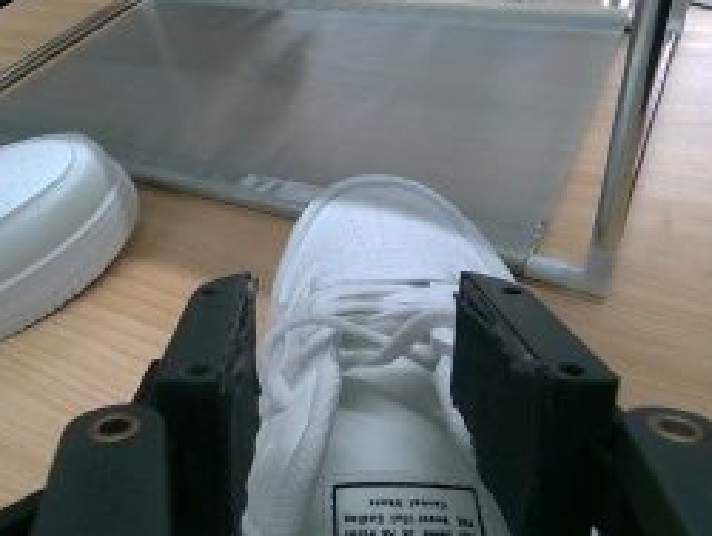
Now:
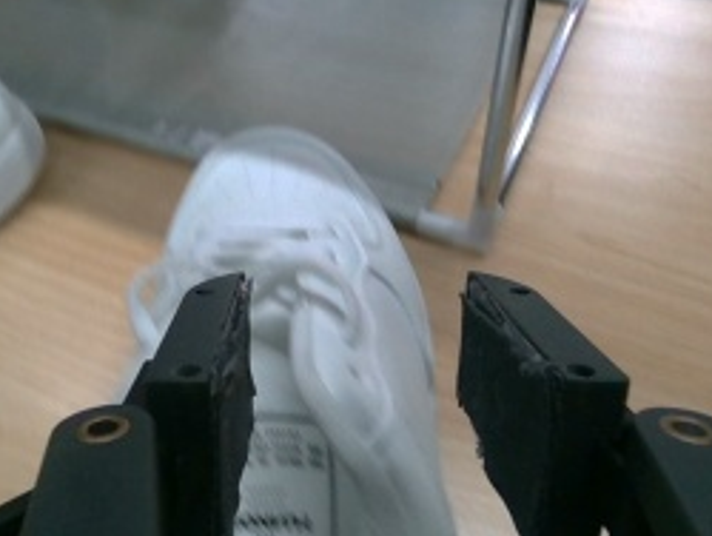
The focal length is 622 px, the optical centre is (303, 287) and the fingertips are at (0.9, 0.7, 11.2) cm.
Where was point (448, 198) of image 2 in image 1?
[557, 239]
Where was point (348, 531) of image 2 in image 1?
out of view
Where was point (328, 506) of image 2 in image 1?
out of view
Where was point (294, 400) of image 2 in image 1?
[440, 468]
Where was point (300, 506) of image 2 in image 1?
out of view
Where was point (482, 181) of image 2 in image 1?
[601, 219]
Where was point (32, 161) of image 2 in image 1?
[128, 219]
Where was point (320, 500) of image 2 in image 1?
out of view
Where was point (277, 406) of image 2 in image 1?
[421, 474]
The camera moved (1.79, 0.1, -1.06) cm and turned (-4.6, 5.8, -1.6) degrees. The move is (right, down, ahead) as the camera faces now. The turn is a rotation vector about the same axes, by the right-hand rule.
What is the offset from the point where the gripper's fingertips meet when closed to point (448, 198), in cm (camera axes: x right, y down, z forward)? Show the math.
In image 1: (557, 239)
Lens distortion: small
With the camera's turn undone = (557, 239) rotated by (4.6, -5.8, 1.6) degrees = (490, 197)
Parallax in x = 490 - 448 = 42 px
Pixels from centre = 490 - 303 = 187 px
Depth = (focal length * move right - pixels from centre * move ahead) / parallax = (622 * 1.79 - 187 * (-1.06)) / 42 = (1113.38 - (-198.22)) / 42 = 1311.6 / 42 = 31.2 cm
Right of the camera = (x - centre x) * depth / focal length = (448 - 303) * 31.2 / 622 = 7.3 cm
Down from the camera = (y - centre y) * depth / focal length = (198 - 287) * 31.2 / 622 = -4.5 cm
Offset = (right, down, depth) - fingertips = (7.3, -4.5, 31.2) - (0.9, 0.7, 11.2) = (6.4, -5.2, 20.0) cm
Between the fingers? no
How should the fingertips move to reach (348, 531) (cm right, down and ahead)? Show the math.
In image 1: out of view, so can't triangulate
Depth ~ 14.5 cm
Right of the camera = (x - centre x) * depth / focal length = (348 - 303) * 14.5 / 622 = 1.0 cm
Down from the camera = (y - centre y) * depth / focal length = (531 - 287) * 14.5 / 622 = 5.7 cm
Offset = (right, down, depth) - fingertips = (1.0, 5.7, 14.5) - (0.9, 0.7, 11.2) = (0.1, 5.0, 3.3) cm
Between the fingers? no
